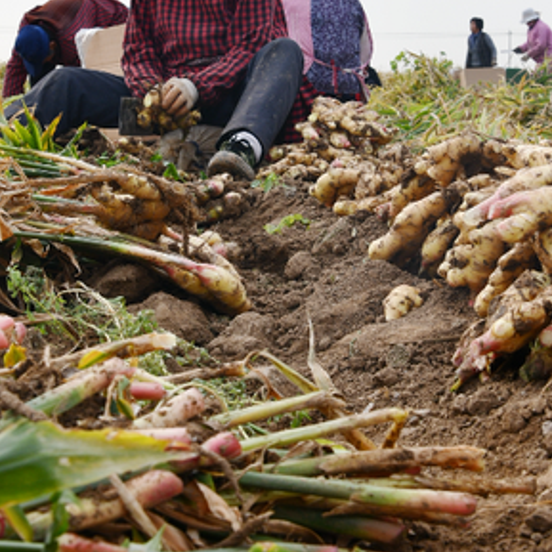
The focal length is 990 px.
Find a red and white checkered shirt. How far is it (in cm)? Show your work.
Position in the image: (205, 20)
Edge pixels: (125, 31), (283, 10)
Span in the image = √((283 - 125)² + (31 - 10)²) = 159 px
Actual span ≈ 45.3 cm
Depth = focal length · actual span / span in the image = 990 · 45.3 / 159 = 282.1 cm
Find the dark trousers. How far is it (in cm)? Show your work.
Position in the image: (232, 111)
Edge pixels: (6, 111), (297, 92)
Span in the image = √((297 - 6)² + (111 - 92)²) = 292 px
Actual span ≈ 78.2 cm
Depth = focal length · actual span / span in the image = 990 · 78.2 / 292 = 265.1 cm
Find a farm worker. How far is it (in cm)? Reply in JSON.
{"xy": [195, 33], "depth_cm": 280.5}
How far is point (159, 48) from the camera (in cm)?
288.2
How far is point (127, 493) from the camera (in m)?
0.92
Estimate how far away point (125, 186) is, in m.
1.72
